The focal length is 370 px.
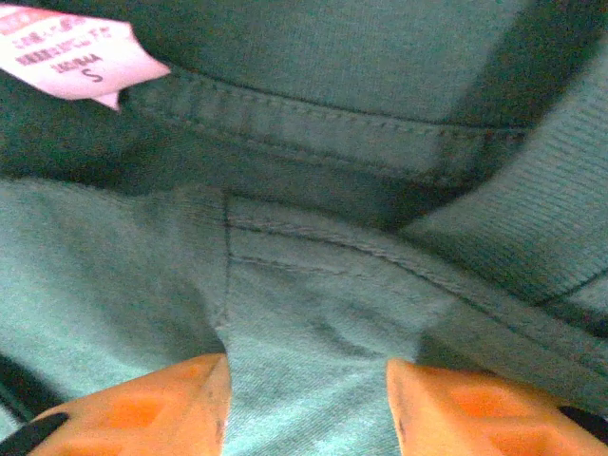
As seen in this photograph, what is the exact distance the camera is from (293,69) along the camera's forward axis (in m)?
0.062

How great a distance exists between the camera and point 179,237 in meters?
0.072

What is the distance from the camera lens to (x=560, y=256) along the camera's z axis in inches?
2.44

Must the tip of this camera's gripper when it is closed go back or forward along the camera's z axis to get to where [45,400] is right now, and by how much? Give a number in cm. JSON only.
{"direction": "forward", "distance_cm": 2.2}

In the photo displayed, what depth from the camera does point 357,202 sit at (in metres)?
0.071

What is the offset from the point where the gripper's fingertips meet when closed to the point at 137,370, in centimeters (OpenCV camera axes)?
(-4.7, 0.3, 0.5)

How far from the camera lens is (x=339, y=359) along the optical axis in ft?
0.280

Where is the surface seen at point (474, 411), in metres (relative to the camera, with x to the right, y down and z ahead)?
(0.032, 0.036, 0.071)

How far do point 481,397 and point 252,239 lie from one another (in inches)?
2.12

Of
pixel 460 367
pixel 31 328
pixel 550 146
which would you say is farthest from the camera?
pixel 31 328

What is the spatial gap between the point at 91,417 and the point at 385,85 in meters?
0.075

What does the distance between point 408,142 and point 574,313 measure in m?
0.043

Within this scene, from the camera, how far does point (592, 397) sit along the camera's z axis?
0.212ft

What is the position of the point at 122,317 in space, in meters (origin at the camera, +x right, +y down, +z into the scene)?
(-0.045, 0.022, 0.089)

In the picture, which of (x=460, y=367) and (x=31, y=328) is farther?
(x=31, y=328)

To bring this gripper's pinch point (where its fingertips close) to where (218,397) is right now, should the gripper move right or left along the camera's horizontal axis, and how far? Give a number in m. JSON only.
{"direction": "left", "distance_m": 0.021}

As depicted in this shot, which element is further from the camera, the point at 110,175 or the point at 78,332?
the point at 78,332

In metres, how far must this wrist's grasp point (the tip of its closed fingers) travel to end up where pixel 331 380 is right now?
0.006

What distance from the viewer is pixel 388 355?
8.3cm

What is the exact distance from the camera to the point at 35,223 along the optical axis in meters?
0.074

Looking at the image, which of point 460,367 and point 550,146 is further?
point 460,367

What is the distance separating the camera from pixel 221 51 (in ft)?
0.203

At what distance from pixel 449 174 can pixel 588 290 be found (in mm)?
31

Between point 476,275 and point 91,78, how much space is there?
0.245 ft

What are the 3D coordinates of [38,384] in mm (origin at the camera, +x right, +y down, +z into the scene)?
(-82, 48, 112)

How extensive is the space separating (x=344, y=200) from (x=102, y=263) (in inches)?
2.15

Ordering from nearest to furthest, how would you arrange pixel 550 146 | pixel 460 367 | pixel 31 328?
pixel 550 146 < pixel 460 367 < pixel 31 328
